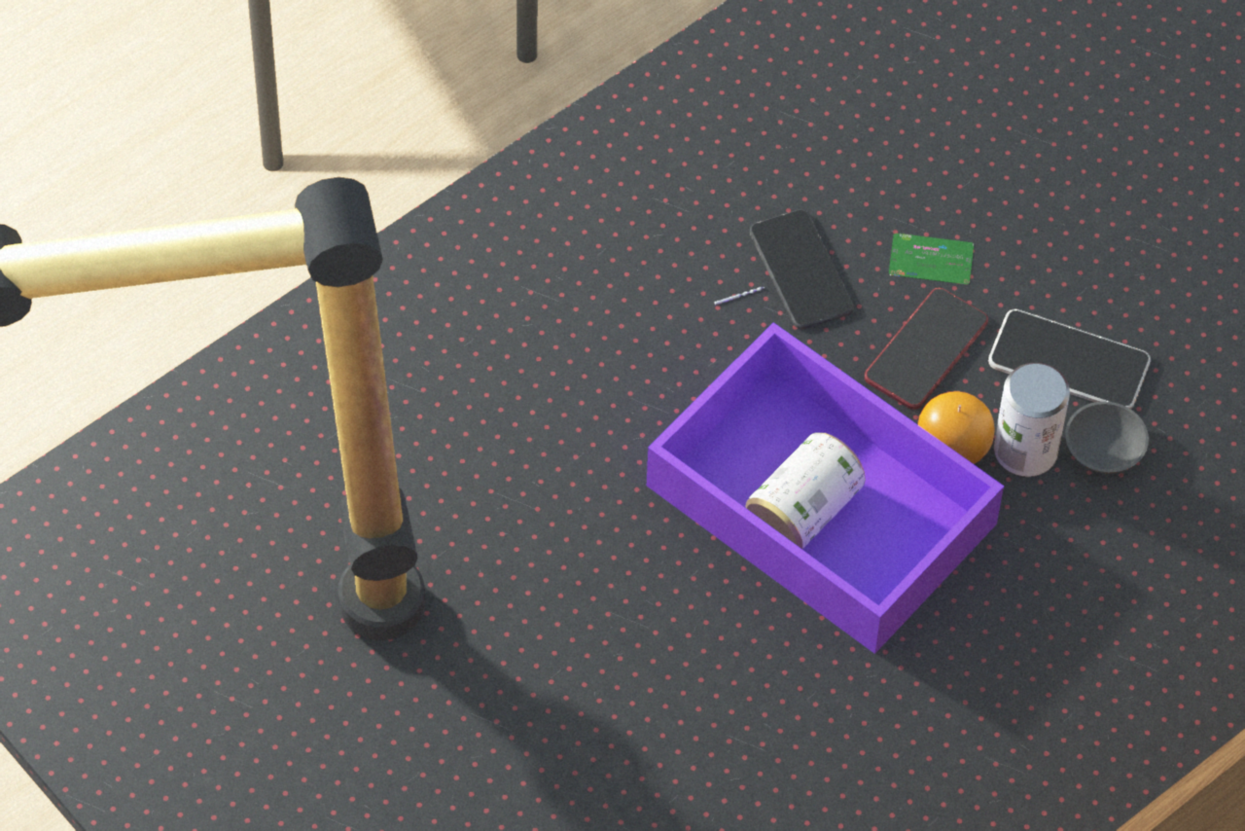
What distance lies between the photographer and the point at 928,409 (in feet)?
14.239

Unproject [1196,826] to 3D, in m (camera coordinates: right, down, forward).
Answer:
(0.542, 0.388, 4.003)

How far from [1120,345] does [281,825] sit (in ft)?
3.360

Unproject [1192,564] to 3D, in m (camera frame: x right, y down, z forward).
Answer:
(0.580, 0.152, 4.317)

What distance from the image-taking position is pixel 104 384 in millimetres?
5413

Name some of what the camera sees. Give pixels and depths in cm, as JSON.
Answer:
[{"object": "bowl", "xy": [1106, 437], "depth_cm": 439.2}]

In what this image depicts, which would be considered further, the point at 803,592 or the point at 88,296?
the point at 88,296

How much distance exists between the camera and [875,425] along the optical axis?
4.353m

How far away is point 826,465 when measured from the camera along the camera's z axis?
4.282 m

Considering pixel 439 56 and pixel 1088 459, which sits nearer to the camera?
pixel 1088 459

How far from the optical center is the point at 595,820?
4.150 m

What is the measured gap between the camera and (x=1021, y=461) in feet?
14.244

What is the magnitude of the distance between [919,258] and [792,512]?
395 mm

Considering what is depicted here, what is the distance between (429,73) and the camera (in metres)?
5.684

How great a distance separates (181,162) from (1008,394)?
166.9 centimetres

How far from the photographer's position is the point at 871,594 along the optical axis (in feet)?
14.070

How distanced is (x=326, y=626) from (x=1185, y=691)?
0.862 m

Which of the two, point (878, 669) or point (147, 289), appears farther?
point (147, 289)
